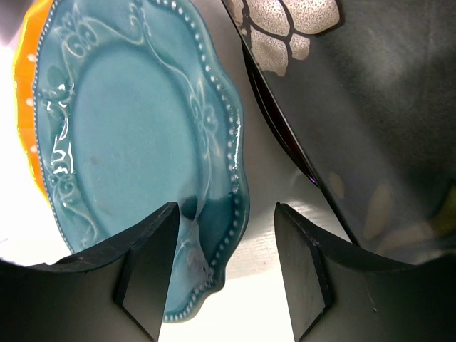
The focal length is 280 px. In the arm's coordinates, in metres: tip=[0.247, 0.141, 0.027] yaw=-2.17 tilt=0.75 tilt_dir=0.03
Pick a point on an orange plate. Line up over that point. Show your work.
Orange plate: at (35, 17)
Where the gripper would land: (225, 209)
Offset right in the picture ≈ -0.159 m
Offset up in the picture ≈ 0.113 m
Picture right, in the arm's axes = (cos(yaw), sin(yaw)) = (cos(-2.17), sin(-2.17)) = (-0.564, -0.826)
Picture up, in the arm's axes = (-sin(yaw), cos(yaw)) = (0.826, -0.564)
Move = offset right · picture right + offset up · picture up = -0.159 · (-0.564, -0.826) + 0.113 · (0.826, -0.564) = (0.183, 0.068) m
New position = tip + move = (0.247, 0.141) + (0.183, 0.068) = (0.430, 0.209) m
Distance to move = √(0.183² + 0.068²) = 0.195 m
Lined up before the move (within 0.02 m)? 0.195 ≥ 0.02, so no
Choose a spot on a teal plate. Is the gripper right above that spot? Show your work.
Teal plate: at (140, 117)
Where the gripper would land: (225, 209)
Offset right in the picture ≈ -0.058 m
Offset up in the picture ≈ 0.046 m
Picture right, in the arm's axes = (cos(yaw), sin(yaw)) = (cos(-2.17), sin(-2.17)) = (-0.564, -0.826)
Picture up, in the arm's axes = (-sin(yaw), cos(yaw)) = (0.826, -0.564)
Move = offset right · picture right + offset up · picture up = -0.058 · (-0.564, -0.826) + 0.046 · (0.826, -0.564) = (0.071, 0.022) m
New position = tip + move = (0.247, 0.141) + (0.071, 0.022) = (0.318, 0.163) m
Distance to move = √(0.071² + 0.022²) = 0.074 m
Lined up (within 0.02 m)? 0.074 ≥ 0.02, so no
